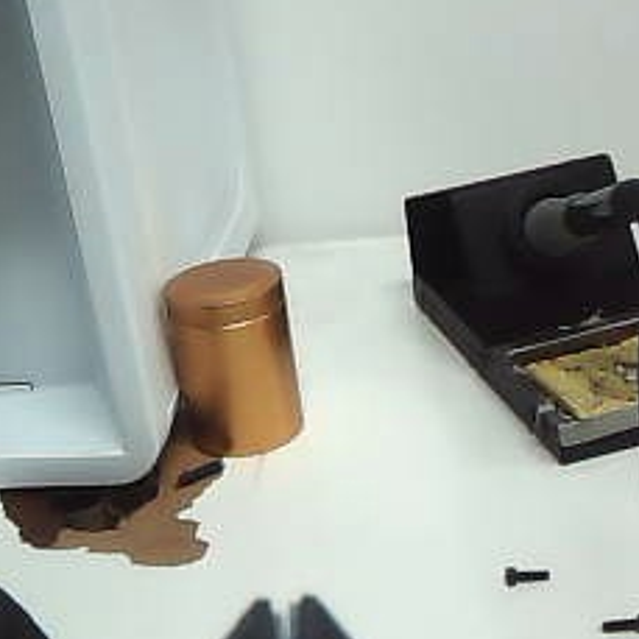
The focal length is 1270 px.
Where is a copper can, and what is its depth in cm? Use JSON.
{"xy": [224, 308], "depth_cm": 45.0}
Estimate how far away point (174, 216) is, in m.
0.490
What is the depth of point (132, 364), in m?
0.443
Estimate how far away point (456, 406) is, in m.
0.483
